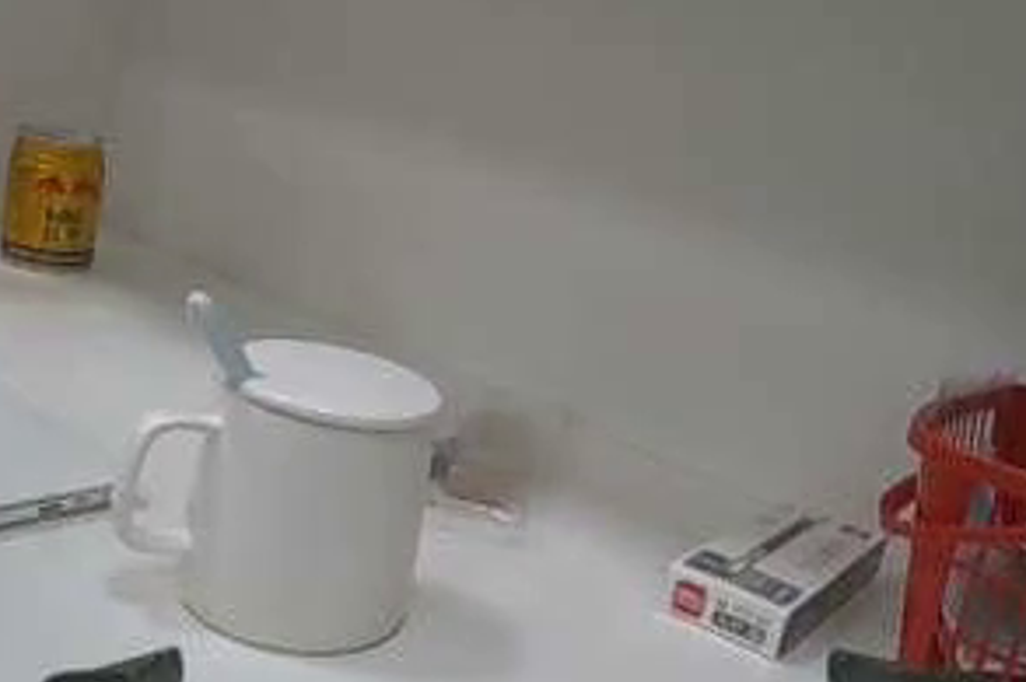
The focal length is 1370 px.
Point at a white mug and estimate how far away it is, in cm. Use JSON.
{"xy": [299, 543], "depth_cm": 49.7}
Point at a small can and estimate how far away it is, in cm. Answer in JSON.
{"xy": [57, 169], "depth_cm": 91.3}
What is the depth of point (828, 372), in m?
0.740
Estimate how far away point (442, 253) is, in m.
0.895
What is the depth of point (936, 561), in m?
0.536
